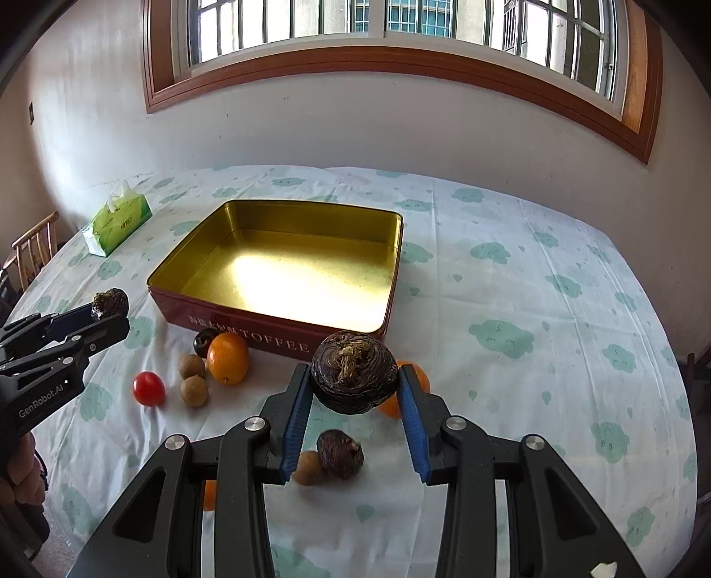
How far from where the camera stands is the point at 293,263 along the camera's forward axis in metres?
0.31

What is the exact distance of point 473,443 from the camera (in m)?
0.06

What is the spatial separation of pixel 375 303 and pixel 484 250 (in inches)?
7.25

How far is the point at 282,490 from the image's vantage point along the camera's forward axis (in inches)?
5.86

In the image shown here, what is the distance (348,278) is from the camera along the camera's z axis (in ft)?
0.96

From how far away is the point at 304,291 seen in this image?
0.28m

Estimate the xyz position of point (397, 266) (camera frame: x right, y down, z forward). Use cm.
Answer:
(3.8, -3.1, 23.3)

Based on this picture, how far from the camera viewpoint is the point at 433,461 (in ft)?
0.20

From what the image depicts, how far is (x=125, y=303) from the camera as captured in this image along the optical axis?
0.486ft

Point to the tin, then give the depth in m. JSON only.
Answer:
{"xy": [266, 331], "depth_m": 0.197}

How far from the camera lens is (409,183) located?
0.47 m

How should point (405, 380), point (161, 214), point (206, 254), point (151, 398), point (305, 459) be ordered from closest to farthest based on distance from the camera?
point (405, 380) → point (305, 459) → point (151, 398) → point (206, 254) → point (161, 214)

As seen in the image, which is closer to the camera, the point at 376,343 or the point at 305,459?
the point at 376,343

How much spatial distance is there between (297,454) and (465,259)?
1.017ft

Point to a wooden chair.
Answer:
[33, 248]

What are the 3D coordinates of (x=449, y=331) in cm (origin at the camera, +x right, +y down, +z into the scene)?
(9.0, 2.7, 24.5)

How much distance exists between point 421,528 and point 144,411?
24.0 cm

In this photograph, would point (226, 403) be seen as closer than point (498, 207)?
Yes

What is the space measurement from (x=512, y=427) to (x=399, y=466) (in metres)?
0.10
